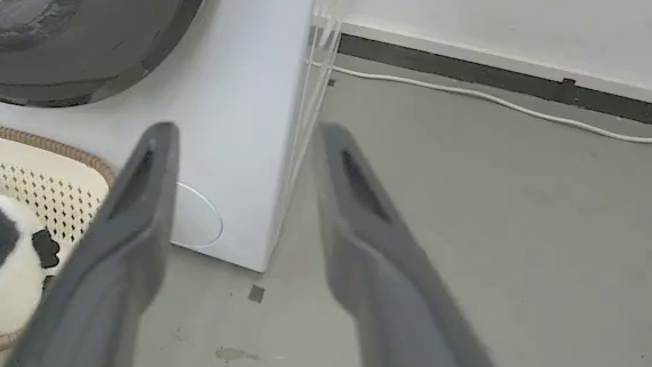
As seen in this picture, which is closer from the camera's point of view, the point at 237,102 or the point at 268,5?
the point at 268,5

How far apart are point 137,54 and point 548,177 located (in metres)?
0.700

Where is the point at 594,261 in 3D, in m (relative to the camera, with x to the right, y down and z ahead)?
(0.346, 0.098, 0.820)

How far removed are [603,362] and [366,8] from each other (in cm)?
61.9

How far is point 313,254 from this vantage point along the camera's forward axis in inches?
29.18

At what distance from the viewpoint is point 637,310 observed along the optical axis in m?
0.776

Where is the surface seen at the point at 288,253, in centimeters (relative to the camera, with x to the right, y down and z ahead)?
(-5.0, 8.7, 73.4)

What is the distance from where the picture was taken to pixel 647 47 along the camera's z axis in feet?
3.132

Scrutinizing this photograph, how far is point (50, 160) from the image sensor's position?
58.7 cm

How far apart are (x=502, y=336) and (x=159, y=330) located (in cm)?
39.3

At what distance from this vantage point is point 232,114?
1.660 feet

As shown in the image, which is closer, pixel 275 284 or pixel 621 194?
pixel 275 284

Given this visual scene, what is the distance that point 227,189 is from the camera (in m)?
0.579

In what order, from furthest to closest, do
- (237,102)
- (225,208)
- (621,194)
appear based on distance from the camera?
(621,194) > (225,208) > (237,102)

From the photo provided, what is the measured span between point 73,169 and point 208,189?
0.504 ft

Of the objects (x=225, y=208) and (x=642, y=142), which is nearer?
(x=225, y=208)

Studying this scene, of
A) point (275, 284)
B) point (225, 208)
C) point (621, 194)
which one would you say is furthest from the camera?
point (621, 194)

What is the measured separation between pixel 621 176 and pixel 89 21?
83.8 cm

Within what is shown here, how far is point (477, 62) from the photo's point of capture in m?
1.020

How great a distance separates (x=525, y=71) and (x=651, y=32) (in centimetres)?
18.8

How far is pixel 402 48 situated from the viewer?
1.028 meters

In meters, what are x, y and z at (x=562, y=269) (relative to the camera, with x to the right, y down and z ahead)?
(0.299, 0.107, 0.802)

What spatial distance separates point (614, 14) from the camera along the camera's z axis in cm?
92.5
